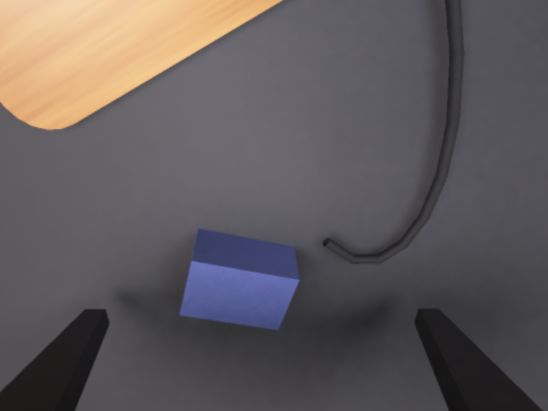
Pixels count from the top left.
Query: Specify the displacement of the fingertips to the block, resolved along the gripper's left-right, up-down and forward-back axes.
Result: Left: 0.7 cm, then up: 2.2 cm, then back: 0.5 cm
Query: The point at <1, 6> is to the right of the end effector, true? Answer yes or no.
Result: No
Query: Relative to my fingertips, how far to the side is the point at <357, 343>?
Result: Right: 4.0 cm
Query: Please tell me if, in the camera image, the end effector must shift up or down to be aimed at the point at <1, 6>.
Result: Up
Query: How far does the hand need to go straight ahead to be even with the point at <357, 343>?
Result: 1.2 cm
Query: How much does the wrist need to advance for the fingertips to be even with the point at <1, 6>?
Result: 0.9 cm
